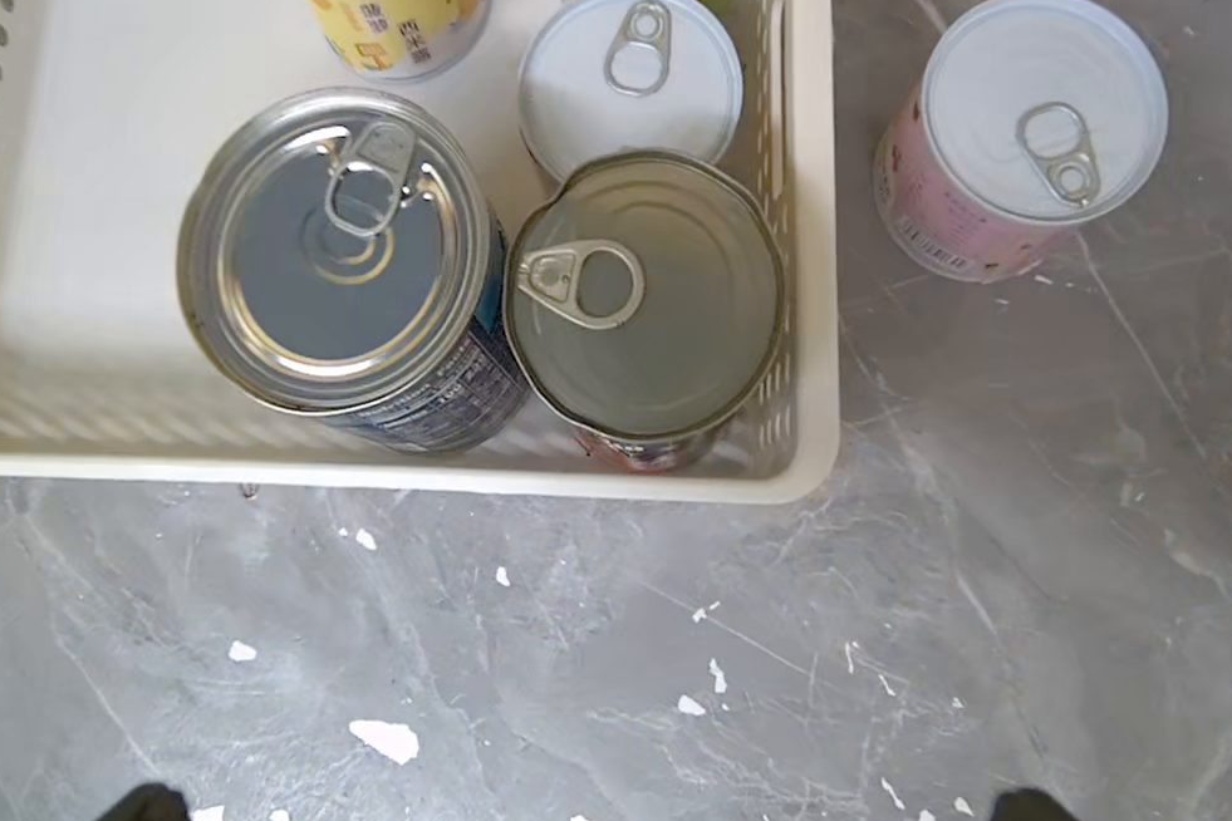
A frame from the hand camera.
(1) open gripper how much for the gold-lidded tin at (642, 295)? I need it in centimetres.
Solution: 7.4
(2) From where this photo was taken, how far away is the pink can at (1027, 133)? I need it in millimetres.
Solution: 270
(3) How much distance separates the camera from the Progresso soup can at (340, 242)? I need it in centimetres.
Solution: 23.1
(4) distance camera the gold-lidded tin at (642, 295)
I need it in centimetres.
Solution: 22.2
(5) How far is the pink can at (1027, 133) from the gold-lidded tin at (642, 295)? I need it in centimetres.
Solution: 14.6
